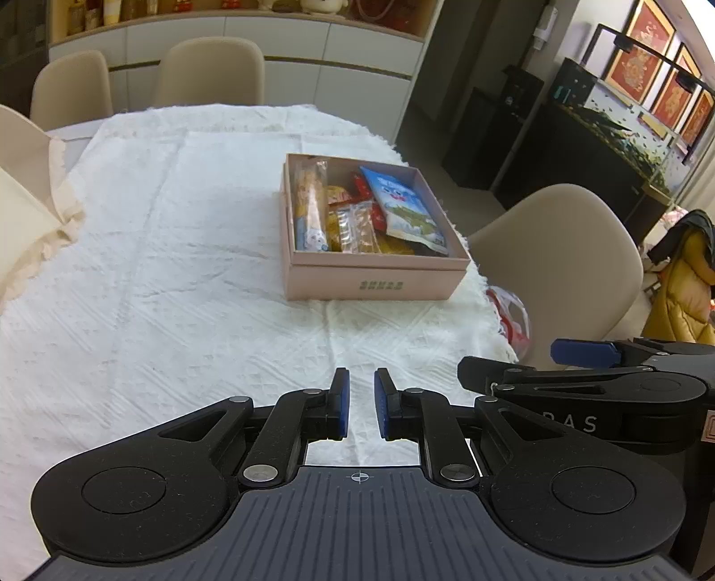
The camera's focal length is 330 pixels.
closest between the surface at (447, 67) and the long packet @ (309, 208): the long packet @ (309, 208)
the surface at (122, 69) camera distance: 34 in
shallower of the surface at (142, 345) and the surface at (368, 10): the surface at (142, 345)
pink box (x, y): (371, 284)
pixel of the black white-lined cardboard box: not found
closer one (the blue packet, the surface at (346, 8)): the blue packet
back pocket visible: no
